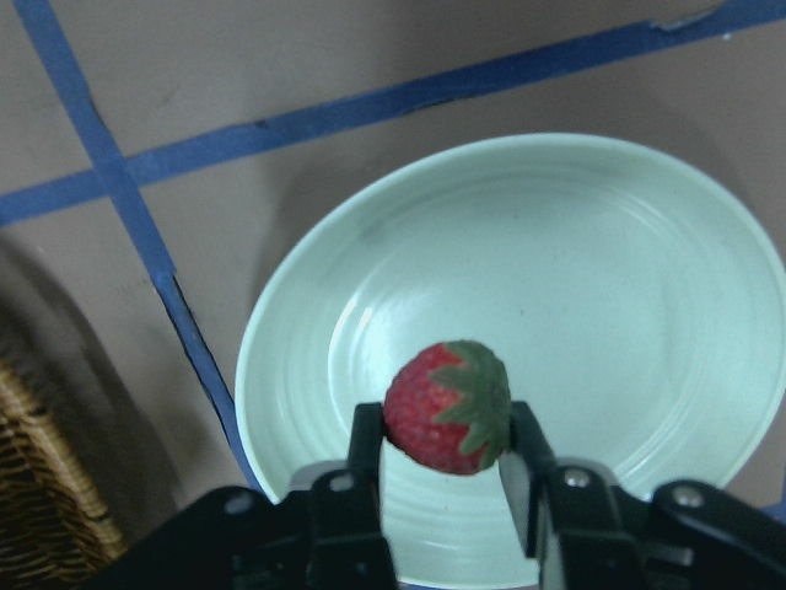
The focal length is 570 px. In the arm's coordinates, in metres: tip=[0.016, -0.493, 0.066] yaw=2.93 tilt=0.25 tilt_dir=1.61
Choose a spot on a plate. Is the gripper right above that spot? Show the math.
Plate: at (620, 282)
Spot straight below the gripper: (426, 329)
Offset right in the image: about 0.071 m
Offset up in the image: about 0.015 m
Image right, in the arm's axes = (cos(yaw), sin(yaw)) = (cos(2.93), sin(2.93)) = (-0.978, 0.210)
Image up, in the arm's axes = (-sin(yaw), cos(yaw)) = (-0.210, -0.978)
Move = offset right * image right + offset up * image up = 0.071 * (-0.978, 0.210) + 0.015 * (-0.210, -0.978) = (-0.073, 0.000) m
Target = tip + move = (0.016, -0.493) + (-0.073, 0.000) = (-0.057, -0.493) m
Length of the move = sqrt((-0.073)^2 + 0.000^2) = 0.073 m
Lined up (within 0.02 m)? 0.073 >= 0.02, so no
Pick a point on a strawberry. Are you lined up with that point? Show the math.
Strawberry: at (446, 411)
Spot straight below the gripper: (426, 329)
Offset right in the image: about -0.002 m
Offset up in the image: about 0.024 m (as if seen from straight overhead; perspective puts the point's pixel below the landing spot)
Image right, in the arm's axes = (cos(yaw), sin(yaw)) = (cos(2.93), sin(2.93)) = (-0.978, 0.210)
Image up, in the arm's axes = (-sin(yaw), cos(yaw)) = (-0.210, -0.978)
Move = offset right * image right + offset up * image up = -0.002 * (-0.978, 0.210) + 0.024 * (-0.210, -0.978) = (-0.003, -0.024) m
Target = tip + move = (0.016, -0.493) + (-0.003, -0.024) = (0.013, -0.517) m
Length of the move = sqrt((-0.003)^2 + (-0.024)^2) = 0.024 m
Lined up (within 0.02 m)? 0.024 >= 0.02, so no
